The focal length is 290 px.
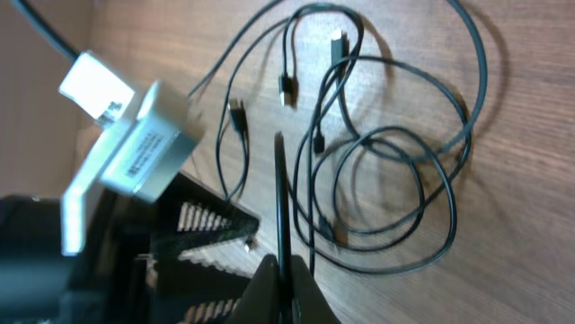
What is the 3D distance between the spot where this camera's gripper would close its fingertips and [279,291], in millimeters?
17

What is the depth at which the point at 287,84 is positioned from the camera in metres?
0.289

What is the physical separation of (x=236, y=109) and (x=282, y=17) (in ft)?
0.358

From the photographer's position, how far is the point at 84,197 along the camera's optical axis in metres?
0.125

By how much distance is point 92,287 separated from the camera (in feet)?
0.352

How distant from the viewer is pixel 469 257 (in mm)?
191

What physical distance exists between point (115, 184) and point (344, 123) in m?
0.186

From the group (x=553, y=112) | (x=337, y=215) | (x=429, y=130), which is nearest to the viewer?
(x=553, y=112)

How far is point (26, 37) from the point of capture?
24.67 inches

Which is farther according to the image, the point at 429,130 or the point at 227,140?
the point at 227,140

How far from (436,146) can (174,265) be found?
0.182 m

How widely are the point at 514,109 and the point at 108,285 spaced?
23.3 centimetres

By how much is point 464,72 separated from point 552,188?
0.087 meters

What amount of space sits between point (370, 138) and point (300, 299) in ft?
0.626

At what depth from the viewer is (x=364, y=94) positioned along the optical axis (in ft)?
0.790

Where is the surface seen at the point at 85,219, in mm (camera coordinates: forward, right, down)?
(126, -86, 25)

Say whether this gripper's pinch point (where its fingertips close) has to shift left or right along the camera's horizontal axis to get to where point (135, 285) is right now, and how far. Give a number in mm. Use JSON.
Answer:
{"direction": "left", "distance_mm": 71}

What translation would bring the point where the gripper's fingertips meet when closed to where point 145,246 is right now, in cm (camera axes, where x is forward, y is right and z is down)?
(4.6, -6.7, 0.6)

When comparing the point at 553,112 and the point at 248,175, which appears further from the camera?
the point at 248,175

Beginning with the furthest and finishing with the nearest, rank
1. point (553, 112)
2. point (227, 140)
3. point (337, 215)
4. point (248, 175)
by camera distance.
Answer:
point (227, 140) → point (248, 175) → point (337, 215) → point (553, 112)

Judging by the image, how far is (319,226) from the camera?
266 millimetres

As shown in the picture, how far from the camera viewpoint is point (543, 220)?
0.550ft

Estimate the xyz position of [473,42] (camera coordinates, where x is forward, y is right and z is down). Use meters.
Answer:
(0.192, 0.125, -0.079)

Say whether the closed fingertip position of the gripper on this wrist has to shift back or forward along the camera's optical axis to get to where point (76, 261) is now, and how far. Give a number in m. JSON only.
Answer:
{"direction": "forward", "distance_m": 0.029}

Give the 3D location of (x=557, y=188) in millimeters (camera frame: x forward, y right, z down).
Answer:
(164, 155, 15)

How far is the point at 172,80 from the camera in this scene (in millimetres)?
443

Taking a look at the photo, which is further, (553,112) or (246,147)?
(246,147)
